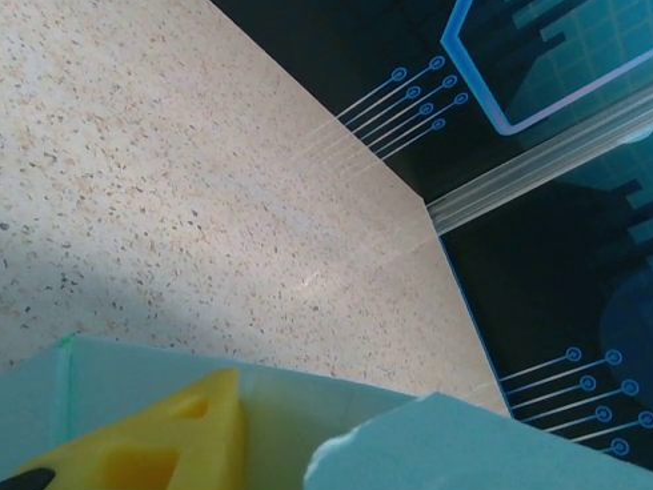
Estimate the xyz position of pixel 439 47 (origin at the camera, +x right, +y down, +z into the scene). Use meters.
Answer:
(0.119, -0.210, 0.552)

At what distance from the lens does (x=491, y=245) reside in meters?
0.762

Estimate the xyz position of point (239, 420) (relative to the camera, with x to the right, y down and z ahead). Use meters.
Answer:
(-0.013, 0.027, 0.079)

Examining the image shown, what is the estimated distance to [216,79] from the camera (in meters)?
0.376

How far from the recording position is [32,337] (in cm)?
16.6

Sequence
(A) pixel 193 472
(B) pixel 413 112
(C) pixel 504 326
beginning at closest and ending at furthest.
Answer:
(A) pixel 193 472, (B) pixel 413 112, (C) pixel 504 326

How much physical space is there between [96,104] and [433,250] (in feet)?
1.682

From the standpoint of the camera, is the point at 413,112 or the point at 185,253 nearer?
the point at 185,253

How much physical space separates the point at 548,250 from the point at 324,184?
395mm

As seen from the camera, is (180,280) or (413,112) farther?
(413,112)

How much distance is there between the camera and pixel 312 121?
51.7 cm

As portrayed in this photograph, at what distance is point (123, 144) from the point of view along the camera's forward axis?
0.251m

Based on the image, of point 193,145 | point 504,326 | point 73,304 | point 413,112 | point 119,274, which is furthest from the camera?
point 504,326

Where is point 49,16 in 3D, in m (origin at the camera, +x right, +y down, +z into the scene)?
(-0.138, -0.114, 0.247)

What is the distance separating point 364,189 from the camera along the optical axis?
0.558 metres

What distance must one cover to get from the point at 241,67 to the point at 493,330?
1.625ft

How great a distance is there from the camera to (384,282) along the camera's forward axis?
47.6 cm

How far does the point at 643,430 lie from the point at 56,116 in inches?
25.87

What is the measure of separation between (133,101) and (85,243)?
0.106m

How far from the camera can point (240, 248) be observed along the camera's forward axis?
11.76 inches

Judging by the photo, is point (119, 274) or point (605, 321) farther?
point (605, 321)

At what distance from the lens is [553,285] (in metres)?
0.698

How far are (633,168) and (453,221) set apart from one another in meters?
0.239
